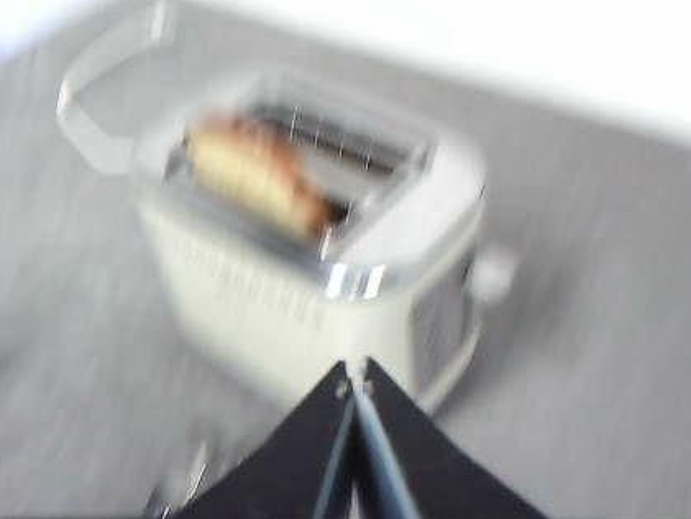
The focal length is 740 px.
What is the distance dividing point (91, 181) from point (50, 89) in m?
0.212

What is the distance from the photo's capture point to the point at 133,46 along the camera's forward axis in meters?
1.003

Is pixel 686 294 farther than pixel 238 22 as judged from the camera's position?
No

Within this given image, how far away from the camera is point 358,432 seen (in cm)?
11.4

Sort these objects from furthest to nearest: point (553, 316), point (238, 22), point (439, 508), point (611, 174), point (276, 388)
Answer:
1. point (238, 22)
2. point (611, 174)
3. point (553, 316)
4. point (276, 388)
5. point (439, 508)

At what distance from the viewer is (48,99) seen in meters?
0.931

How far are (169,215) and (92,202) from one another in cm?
31.2

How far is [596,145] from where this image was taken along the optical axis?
764 mm

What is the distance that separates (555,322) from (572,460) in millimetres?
125

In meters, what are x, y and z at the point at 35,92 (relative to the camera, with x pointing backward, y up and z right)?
(-0.946, 0.213, -0.395)

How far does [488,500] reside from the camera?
0.085 metres

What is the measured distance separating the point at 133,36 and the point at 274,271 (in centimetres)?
69.2

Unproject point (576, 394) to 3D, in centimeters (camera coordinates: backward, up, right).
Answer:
(-56.4, -10.3, 17.6)

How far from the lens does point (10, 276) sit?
719 millimetres

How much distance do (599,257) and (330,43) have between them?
47.9 centimetres

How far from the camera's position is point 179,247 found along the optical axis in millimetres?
533

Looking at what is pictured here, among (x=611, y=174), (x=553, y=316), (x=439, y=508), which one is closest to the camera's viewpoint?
(x=439, y=508)

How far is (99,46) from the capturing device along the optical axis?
100.9cm

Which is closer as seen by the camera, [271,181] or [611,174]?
[271,181]

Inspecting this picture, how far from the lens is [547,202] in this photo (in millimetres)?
717

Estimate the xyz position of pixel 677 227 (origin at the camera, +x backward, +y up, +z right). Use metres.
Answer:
(-0.675, 0.029, 0.304)

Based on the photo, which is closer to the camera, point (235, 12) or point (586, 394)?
point (586, 394)

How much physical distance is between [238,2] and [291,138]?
0.613m
